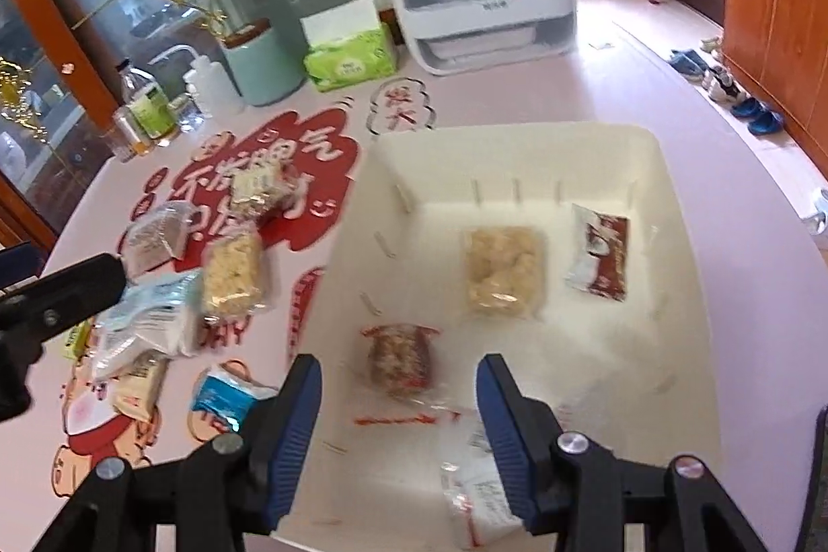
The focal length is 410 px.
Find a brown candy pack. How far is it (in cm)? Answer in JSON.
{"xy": [401, 359], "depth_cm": 27.7}
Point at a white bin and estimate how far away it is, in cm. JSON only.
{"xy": [653, 171], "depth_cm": 27.5}
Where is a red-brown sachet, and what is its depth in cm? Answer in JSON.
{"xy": [599, 252], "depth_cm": 29.8}
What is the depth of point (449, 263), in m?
0.352
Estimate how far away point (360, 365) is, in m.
0.299
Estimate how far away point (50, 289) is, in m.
0.092
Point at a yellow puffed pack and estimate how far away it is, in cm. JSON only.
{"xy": [505, 272], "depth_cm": 30.4}
